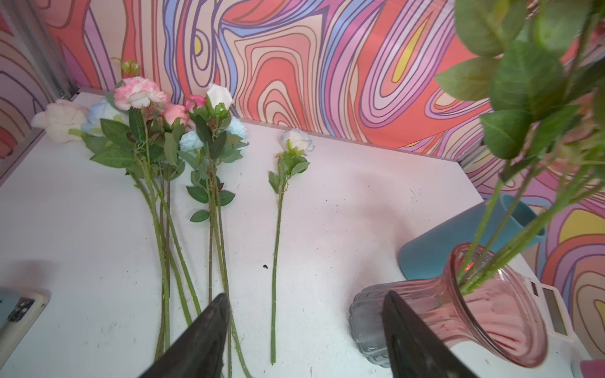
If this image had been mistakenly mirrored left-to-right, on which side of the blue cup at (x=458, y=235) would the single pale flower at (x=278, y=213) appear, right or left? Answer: right
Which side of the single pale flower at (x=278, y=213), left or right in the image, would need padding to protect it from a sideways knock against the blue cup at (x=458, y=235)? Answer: right
